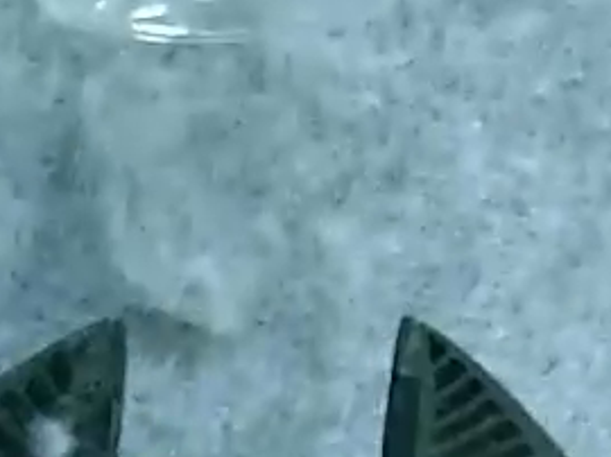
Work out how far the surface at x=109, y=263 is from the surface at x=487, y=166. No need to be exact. 2 in
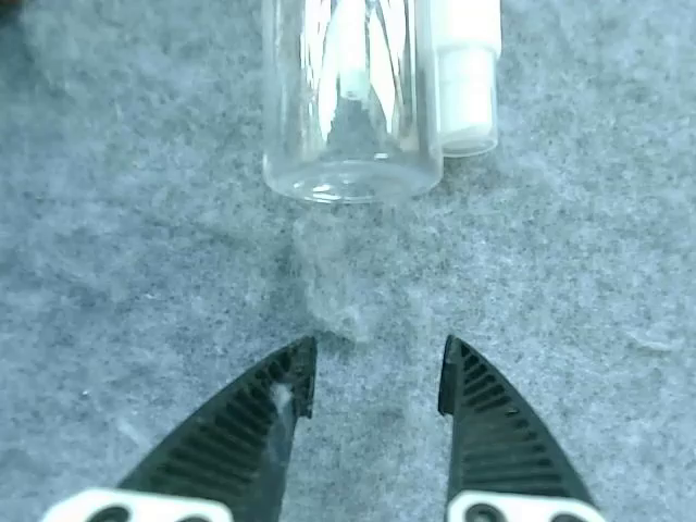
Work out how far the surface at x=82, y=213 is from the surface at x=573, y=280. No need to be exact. 5 in
